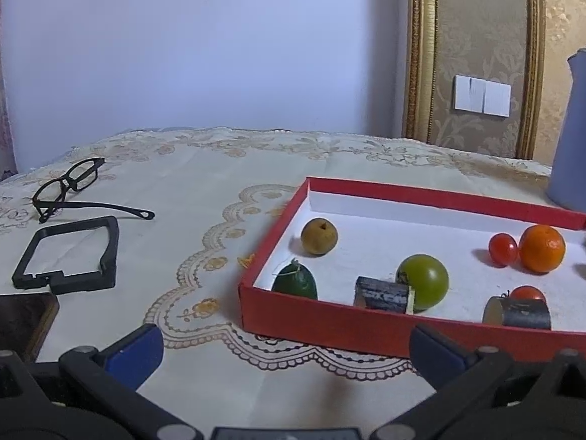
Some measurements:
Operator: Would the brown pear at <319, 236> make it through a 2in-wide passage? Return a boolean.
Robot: True
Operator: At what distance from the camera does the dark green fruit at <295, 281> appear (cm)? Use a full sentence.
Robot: Seen from the camera, the dark green fruit at <295, 281> lies at a depth of 20.5cm.
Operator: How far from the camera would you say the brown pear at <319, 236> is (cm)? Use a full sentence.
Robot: Seen from the camera, the brown pear at <319, 236> lies at a depth of 28.0cm.
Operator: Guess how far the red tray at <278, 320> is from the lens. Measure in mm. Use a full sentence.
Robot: Looking through the camera, the red tray at <278, 320> is about 201mm away.
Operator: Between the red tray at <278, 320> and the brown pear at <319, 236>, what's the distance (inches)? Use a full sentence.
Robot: The red tray at <278, 320> and the brown pear at <319, 236> are 3.8in apart.
